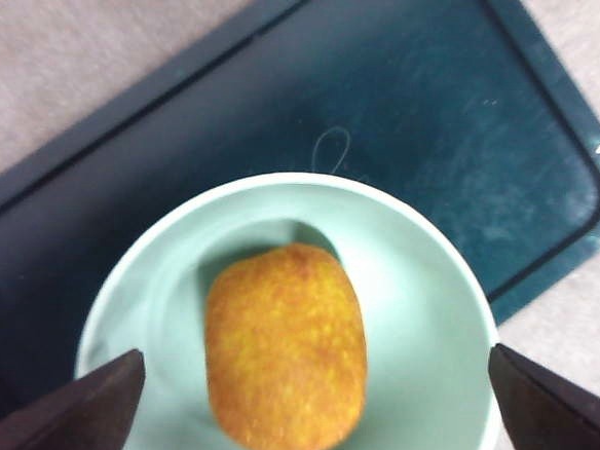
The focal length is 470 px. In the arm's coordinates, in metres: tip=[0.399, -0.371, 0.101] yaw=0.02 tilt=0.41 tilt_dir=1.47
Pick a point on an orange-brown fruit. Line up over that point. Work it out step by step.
Orange-brown fruit: pixel (286, 350)
Going straight down, the gripper lands at: (318, 345)
Gap right in the picture ≈ -0.010 m
Gap up in the picture ≈ -0.001 m
Picture right, in the arm's axes = (cos(yaw), sin(yaw)) = (cos(0.02), sin(0.02)) = (1.000, 0.020)
Picture up, in the arm's axes = (-sin(yaw), cos(yaw)) = (-0.020, 1.000)
Move = gap right × picture right + gap up × picture up = -0.010 × (1.000, 0.020) + (-0.001) × (-0.020, 1.000) = (-0.010, -0.001) m
Target = tip + move = (0.399, -0.371) + (-0.010, -0.001) = (0.389, -0.372) m
Length of the move = √((-0.010)² + (-0.001)²) = 0.010 m
Lined up to begin with (within 0.02 m)? 0.010 < 0.02, so yes
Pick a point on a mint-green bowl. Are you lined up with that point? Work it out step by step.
Mint-green bowl: pixel (424, 309)
Going straight down, the gripper lands at: (318, 345)
Gap right in the picture ≈ 0.039 m
Gap up in the picture ≈ 0.009 m
Picture right, in the arm's axes = (cos(yaw), sin(yaw)) = (cos(0.02), sin(0.02)) = (1.000, 0.020)
Picture up, in the arm's axes = (-sin(yaw), cos(yaw)) = (-0.020, 1.000)
Move = gap right × picture right + gap up × picture up = 0.039 × (1.000, 0.020) + 0.009 × (-0.020, 1.000) = (0.039, 0.010) m
Target = tip + move = (0.399, -0.371) + (0.039, 0.010) = (0.438, -0.361) m
Length of the move = √(0.039² + 0.010²) = 0.040 m
Lined up (within 0.02 m)? 0.040 ≥ 0.02, so no
